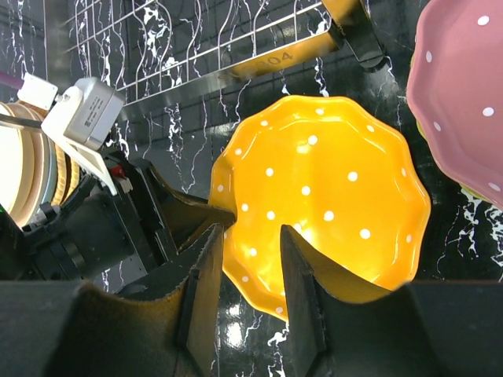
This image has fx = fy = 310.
Stitching this image onto the left end of a panorama, would the pink plate at (454,88) sit nearer the stitch line than the far edge?
=> yes
Relative to the tan plate at (16,144), is the camera's pointing error a rightward one?
=> yes
If only the right half of the picture were kept, would the part of the pink plate at (454,88) be cropped out?
=> no
